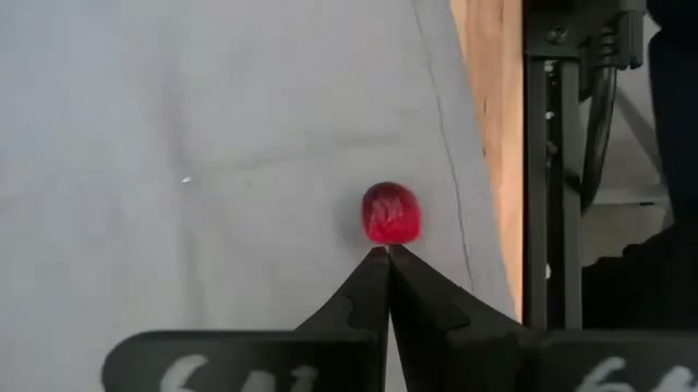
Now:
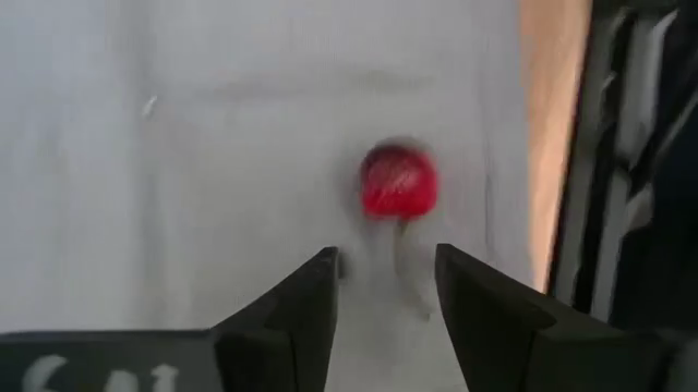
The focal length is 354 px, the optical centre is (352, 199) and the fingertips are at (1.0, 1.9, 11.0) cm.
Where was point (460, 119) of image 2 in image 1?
[430, 161]
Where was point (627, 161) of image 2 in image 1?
[577, 176]
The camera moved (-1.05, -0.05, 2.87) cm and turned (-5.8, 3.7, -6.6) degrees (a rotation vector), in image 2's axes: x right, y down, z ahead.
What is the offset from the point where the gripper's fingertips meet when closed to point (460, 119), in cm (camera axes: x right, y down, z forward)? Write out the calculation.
Match in image 1: (430, 161)
Lens distortion: small
Without the rotation = (430, 161) rotated by (5.8, -3.7, 6.6) degrees = (413, 133)
Shift in x = 413 − 460 = -47 px
Pixels from centre = 413 − 352 = 61 px
Depth = (focal length × move right − pixels from centre × move ahead) / shift = (354 × (-1.05) − 61 × 2.87) / (-47) = (-371.7 − 175.07) / (-47) = -546.77 / (-47) = 11.6 cm
Right of the camera = (x − centre x) × depth / focal length = (460 − 352) × 11.6 / 354 = 3.5 cm
Down from the camera = (y − centre y) × depth / focal length = (119 − 199) × 11.6 / 354 = -2.6 cm
From the fingertips = (right, down, depth) − fingertips = (3.5, -2.6, 11.6) − (1.0, 1.9, 11.0) = (2.5, -4.5, 0.6) cm
Is that point where the fingertips would close? no
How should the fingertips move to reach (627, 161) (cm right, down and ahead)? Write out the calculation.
Match in image 1: (577, 176)
Lens distortion: small
Without the rotation = (577, 176) rotated by (5.8, -3.7, 6.6) degrees = (551, 165)
Shift in x = 551 − 627 = -76 px
Pixels from centre = 551 − 352 = 199 px
Depth = (focal length × move right − pixels from centre × move ahead) / shift = (354 × (-1.05) − 199 × 2.87) / (-76) = (-371.7 − 571.13) / (-76) = -942.83 / (-76) = 12.4 cm
Right of the camera ≈ 9.8 cm
Down from the camera ≈ -1.3 cm
From the fingertips = (right, down, depth) − fingertips = (9.8, -1.3, 12.4) − (1.0, 1.9, 11.0) = (8.8, -3.2, 1.4) cm
Is that point where the fingertips would close? no
